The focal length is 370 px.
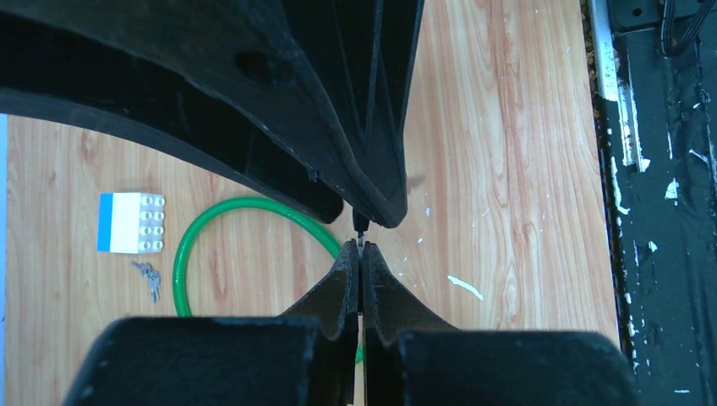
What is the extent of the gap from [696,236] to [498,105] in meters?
0.174

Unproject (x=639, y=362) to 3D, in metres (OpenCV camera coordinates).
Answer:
(0.206, 0.117, 0.271)

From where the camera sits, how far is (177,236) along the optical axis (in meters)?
0.404

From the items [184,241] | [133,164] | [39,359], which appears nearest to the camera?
[184,241]

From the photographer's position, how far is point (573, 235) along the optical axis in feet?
0.948

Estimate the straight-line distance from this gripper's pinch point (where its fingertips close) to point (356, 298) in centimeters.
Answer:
5.4

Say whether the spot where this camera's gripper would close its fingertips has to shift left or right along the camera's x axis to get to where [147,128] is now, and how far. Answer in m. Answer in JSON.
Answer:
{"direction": "left", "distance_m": 0.044}

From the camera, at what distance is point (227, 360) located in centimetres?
3.2

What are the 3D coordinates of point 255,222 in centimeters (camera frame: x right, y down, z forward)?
(-11.3, 1.6, 37.6)

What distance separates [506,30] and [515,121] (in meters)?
0.081

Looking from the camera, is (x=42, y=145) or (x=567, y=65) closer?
(x=567, y=65)

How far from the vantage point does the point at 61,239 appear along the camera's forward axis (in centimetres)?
45.9

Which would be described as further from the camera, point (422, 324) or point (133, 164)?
point (133, 164)

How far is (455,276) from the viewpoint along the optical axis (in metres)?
0.314

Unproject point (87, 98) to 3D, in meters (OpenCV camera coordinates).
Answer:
(-0.050, -0.019, 0.065)

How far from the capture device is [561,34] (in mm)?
300

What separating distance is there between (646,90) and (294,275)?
337 mm

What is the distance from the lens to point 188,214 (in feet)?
1.318

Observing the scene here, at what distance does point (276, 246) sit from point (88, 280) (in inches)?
10.43

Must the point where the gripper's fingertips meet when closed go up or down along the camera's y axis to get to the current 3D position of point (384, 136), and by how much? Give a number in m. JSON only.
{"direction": "up", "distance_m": 0.037}

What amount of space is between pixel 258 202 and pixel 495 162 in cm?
22.6

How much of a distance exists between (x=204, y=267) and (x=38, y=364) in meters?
0.283

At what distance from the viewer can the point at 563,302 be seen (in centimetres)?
28.9

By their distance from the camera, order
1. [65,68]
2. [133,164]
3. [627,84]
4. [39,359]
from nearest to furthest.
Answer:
[65,68]
[627,84]
[133,164]
[39,359]

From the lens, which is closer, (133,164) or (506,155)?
(506,155)

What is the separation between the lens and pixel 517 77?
30.8cm

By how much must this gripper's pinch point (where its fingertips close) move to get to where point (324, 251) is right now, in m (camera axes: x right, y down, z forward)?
(-0.038, 0.026, 0.202)
